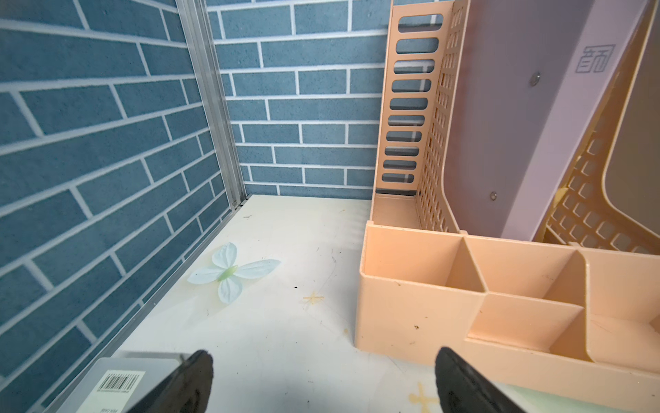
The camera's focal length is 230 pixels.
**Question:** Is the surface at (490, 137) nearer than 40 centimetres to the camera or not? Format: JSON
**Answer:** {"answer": true}

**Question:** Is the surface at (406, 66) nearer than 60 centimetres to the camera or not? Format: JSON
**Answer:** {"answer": true}

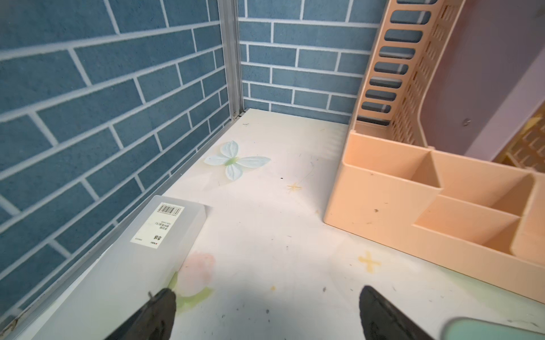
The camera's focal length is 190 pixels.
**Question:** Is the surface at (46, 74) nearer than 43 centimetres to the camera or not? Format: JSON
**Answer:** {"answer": true}

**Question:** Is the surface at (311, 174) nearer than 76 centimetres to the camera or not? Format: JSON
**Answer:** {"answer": true}

